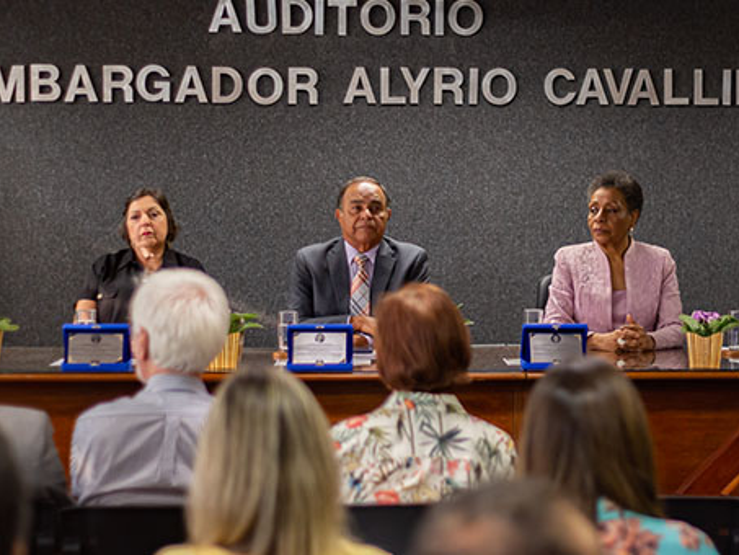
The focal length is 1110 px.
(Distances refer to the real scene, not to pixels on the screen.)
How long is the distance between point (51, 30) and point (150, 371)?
12.7 ft

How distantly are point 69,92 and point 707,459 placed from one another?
3.87 metres

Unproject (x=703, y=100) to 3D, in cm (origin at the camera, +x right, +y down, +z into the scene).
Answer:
(177, -94, 577)

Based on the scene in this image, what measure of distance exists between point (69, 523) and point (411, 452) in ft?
2.15

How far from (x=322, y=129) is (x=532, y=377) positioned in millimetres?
2744

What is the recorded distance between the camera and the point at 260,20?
19.0ft

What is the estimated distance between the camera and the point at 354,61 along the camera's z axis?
5807 millimetres

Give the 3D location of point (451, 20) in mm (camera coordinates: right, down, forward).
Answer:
(422, -1331, 5760)

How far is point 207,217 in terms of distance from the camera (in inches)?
235

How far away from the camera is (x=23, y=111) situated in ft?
19.4

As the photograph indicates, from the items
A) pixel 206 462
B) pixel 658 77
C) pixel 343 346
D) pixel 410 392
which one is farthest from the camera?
pixel 658 77

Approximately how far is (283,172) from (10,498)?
485 cm

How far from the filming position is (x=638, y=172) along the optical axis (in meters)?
5.84

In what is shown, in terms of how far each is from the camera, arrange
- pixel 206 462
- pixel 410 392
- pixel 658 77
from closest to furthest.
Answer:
pixel 206 462
pixel 410 392
pixel 658 77

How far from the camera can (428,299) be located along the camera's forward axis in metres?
2.38

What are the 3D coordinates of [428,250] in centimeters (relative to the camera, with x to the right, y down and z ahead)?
(31, -14, 595)

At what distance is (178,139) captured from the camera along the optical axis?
5.90m

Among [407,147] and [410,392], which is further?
[407,147]

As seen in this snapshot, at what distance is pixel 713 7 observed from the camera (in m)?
5.76

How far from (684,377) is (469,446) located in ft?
4.66

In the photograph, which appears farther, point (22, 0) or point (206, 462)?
point (22, 0)

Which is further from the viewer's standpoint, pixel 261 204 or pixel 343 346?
pixel 261 204

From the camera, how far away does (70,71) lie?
19.3ft
